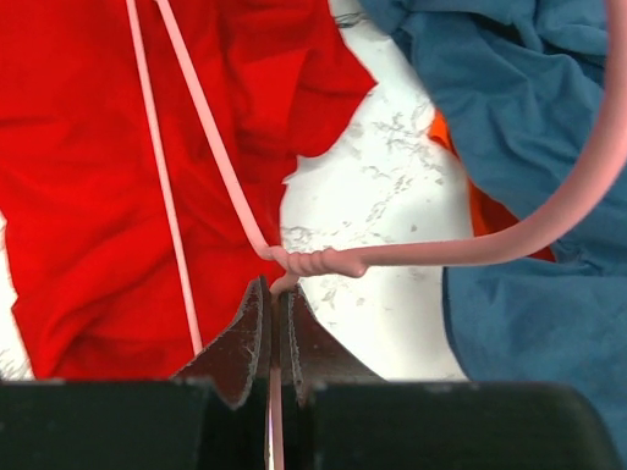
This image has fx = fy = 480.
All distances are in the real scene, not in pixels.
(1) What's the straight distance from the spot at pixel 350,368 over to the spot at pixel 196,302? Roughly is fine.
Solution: 21 cm.
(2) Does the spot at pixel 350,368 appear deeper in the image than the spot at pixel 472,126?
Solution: No.
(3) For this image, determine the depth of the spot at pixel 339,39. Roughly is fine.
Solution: 34 cm.
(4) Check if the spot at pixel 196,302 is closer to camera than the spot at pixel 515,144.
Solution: Yes.
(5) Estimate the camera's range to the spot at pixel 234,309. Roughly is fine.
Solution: 30 cm.
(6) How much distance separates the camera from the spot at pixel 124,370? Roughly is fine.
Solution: 27 cm.
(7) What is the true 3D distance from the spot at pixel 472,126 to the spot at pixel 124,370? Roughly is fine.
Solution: 31 cm.
